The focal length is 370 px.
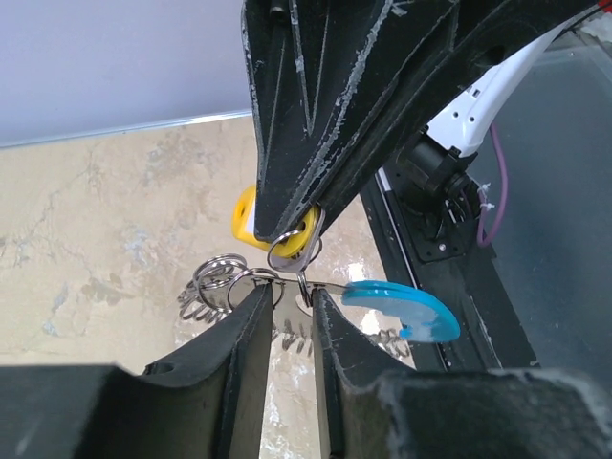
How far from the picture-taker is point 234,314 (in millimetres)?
111

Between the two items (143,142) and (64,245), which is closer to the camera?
(64,245)

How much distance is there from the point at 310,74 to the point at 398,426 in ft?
0.32

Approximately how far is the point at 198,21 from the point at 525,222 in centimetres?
58.3

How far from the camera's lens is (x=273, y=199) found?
11.6 centimetres

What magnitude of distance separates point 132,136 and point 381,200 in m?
0.44

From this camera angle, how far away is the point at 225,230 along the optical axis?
0.55m

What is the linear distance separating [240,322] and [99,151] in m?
0.64

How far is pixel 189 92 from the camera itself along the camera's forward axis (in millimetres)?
660

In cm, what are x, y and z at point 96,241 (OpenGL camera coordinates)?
(-31.6, -1.3, -54.0)

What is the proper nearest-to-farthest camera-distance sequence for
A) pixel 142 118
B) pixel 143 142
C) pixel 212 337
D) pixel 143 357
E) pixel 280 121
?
pixel 212 337 < pixel 280 121 < pixel 143 357 < pixel 143 142 < pixel 142 118

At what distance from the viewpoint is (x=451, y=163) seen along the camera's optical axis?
0.44 m

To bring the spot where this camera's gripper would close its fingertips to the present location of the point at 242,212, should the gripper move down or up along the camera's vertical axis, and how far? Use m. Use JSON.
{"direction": "up", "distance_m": 0.032}

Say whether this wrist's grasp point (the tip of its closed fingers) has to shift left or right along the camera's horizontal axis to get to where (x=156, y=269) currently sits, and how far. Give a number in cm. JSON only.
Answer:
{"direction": "left", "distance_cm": 21.1}

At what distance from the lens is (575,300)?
1.654 ft

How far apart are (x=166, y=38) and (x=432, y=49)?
1.964 ft

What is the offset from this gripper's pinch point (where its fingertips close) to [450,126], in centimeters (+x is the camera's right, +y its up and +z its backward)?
(16.7, 14.5, -27.6)

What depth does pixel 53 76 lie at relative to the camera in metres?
0.59

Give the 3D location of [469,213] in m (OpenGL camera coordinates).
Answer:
(0.235, 0.028, -0.556)

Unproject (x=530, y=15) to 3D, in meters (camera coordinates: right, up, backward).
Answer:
(0.054, 0.054, -0.091)

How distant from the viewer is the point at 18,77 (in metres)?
0.58

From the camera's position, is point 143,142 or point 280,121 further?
point 143,142

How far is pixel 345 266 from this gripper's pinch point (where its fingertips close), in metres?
0.39

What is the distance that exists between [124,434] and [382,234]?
54.1 cm

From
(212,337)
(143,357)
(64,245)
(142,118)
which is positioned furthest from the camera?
(142,118)

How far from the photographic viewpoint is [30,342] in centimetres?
46.9

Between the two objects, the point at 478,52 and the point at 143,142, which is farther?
the point at 143,142
